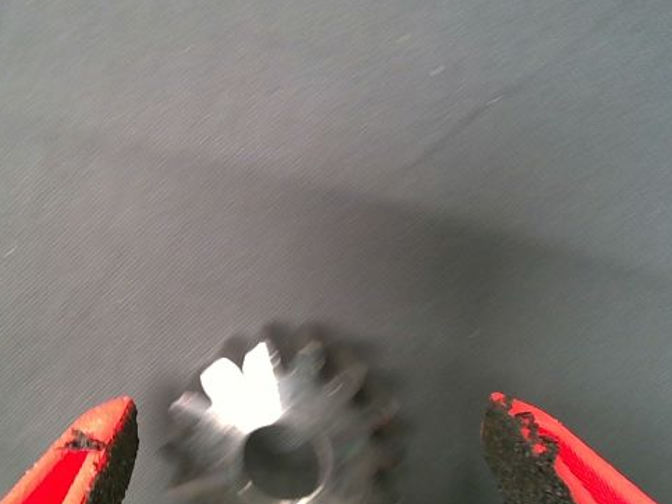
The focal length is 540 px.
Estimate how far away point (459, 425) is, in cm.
11.6
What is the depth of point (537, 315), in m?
0.114
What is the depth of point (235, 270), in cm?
11.6
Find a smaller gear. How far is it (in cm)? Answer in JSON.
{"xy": [280, 450], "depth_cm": 9.7}
